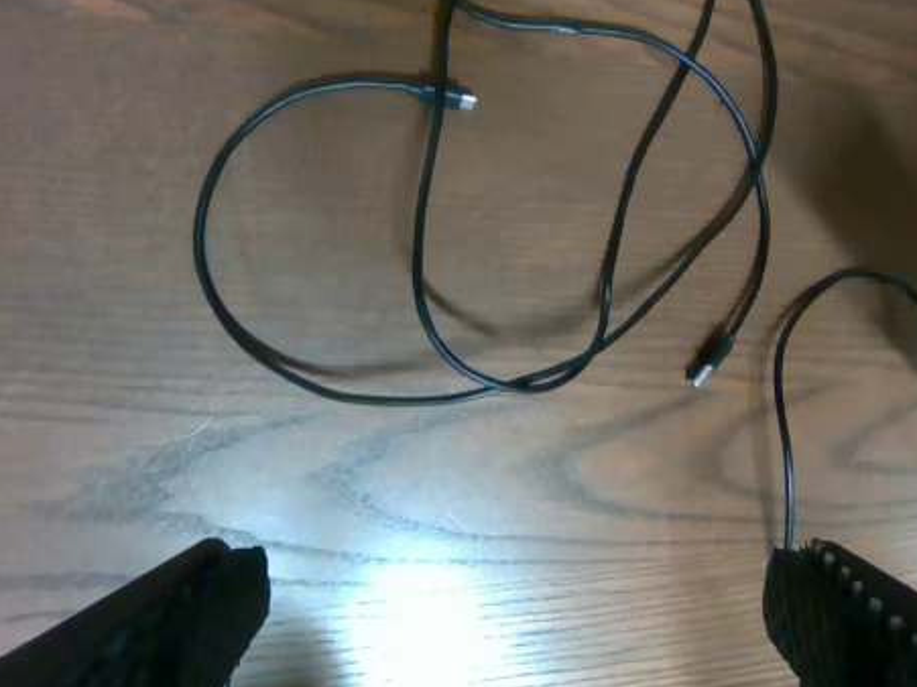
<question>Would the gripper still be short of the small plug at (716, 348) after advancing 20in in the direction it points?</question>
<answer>No</answer>
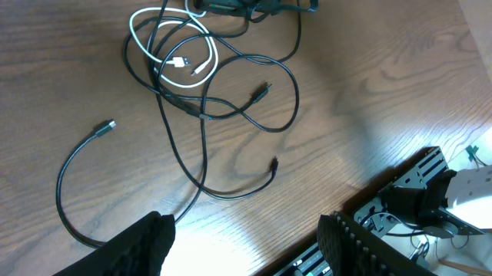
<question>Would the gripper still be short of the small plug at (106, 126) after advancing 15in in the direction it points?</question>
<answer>No</answer>
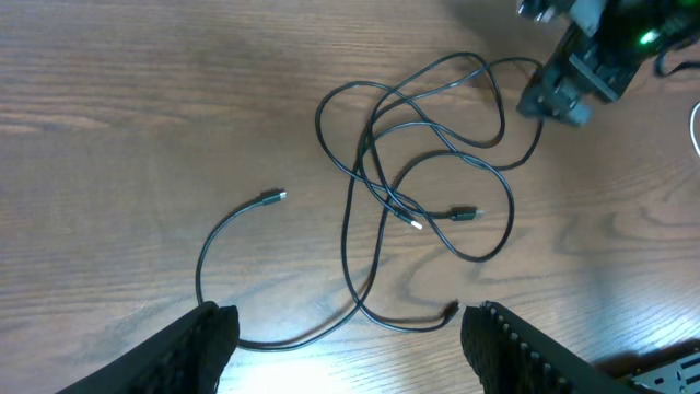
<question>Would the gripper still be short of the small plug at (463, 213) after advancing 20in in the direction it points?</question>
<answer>No</answer>
